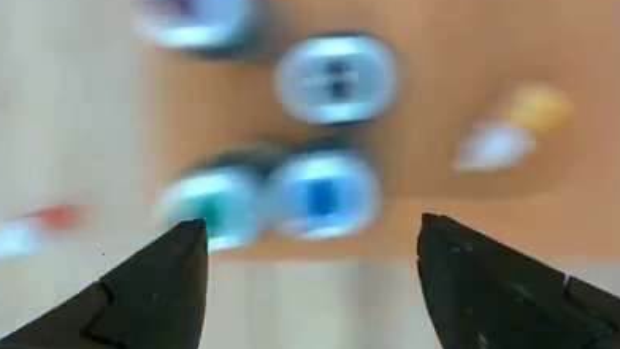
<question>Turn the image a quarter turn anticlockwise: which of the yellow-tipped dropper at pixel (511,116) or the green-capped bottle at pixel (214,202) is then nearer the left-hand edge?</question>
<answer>the yellow-tipped dropper</answer>
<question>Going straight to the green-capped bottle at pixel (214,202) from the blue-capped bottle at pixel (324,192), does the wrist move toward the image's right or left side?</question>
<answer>left</answer>
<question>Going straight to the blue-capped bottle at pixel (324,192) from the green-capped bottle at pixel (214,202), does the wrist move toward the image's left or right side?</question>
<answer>right</answer>
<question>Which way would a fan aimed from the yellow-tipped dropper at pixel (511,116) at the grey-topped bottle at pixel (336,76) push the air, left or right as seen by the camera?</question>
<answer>left</answer>
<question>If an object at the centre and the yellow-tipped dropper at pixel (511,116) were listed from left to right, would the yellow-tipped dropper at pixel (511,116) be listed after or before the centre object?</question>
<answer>after</answer>
